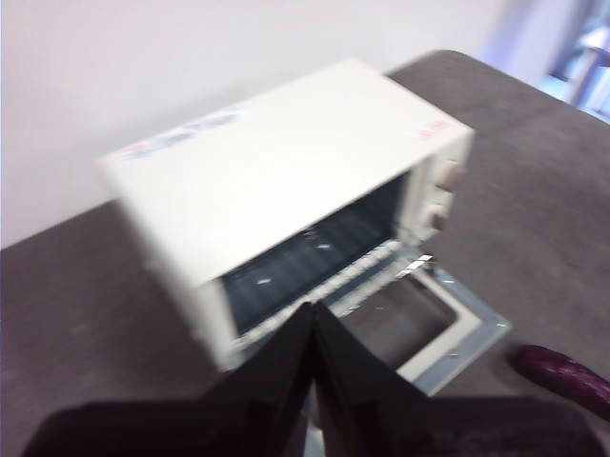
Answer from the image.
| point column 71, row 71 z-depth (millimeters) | 563 |
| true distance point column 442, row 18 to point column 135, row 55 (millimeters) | 711 |
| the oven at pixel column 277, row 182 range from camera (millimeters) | 441 |
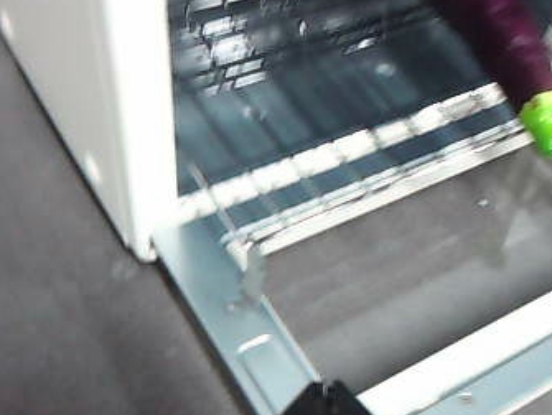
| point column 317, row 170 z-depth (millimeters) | 410 |
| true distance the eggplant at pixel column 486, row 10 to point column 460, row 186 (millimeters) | 117 |
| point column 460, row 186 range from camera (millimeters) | 472 |
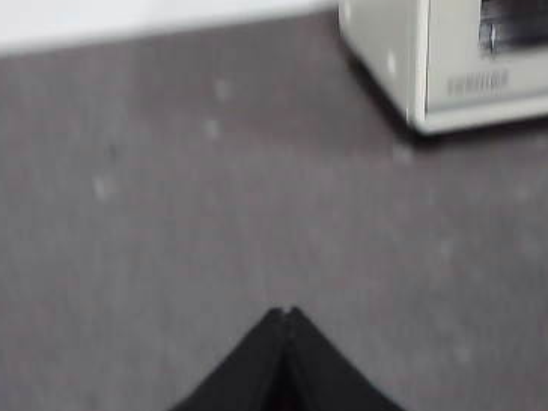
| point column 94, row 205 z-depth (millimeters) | 453 |
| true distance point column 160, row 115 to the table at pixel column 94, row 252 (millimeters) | 183 |
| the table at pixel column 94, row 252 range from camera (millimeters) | 409 |
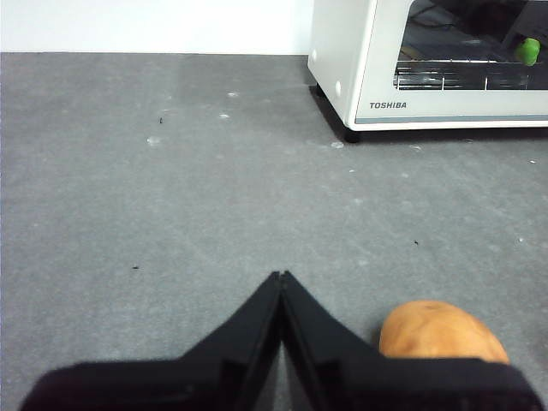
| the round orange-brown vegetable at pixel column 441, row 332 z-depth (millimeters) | 182 |
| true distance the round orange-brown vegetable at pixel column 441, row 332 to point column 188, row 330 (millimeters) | 147 |
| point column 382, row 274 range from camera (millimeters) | 291 |
